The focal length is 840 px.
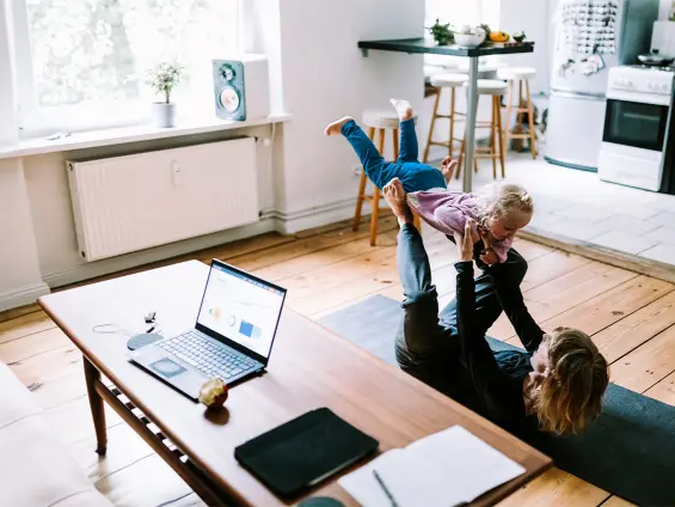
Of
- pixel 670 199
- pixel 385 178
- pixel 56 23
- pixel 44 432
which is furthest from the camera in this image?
pixel 670 199

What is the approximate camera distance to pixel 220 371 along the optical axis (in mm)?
2079

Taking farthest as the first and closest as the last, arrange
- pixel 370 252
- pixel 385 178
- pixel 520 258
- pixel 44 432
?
pixel 370 252, pixel 385 178, pixel 520 258, pixel 44 432

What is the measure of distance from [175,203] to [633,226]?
2709mm

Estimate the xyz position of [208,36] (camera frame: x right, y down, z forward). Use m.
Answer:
(-0.68, -1.15, 4.54)

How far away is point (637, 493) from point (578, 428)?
16.8 inches

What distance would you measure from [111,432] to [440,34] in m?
2.99

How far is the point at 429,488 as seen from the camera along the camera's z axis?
160cm

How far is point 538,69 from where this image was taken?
23.1 ft

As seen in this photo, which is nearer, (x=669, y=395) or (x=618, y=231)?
(x=669, y=395)

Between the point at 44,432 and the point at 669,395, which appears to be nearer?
the point at 44,432

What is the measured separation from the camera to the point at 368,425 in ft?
6.00

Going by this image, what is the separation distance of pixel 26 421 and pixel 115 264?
2211 mm

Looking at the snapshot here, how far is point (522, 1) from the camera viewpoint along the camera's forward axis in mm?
6778

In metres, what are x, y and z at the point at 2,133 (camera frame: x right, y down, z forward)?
(-1.39, -0.50, 3.65)

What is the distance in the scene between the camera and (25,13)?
3739 millimetres

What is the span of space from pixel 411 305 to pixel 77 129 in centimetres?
233

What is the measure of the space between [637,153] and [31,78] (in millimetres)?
4055

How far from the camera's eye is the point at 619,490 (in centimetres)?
241

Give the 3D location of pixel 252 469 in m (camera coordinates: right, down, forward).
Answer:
(-0.16, 0.43, 1.68)

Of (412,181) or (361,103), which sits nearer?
(412,181)

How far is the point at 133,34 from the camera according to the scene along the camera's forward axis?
13.6 feet

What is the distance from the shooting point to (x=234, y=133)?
4655 mm
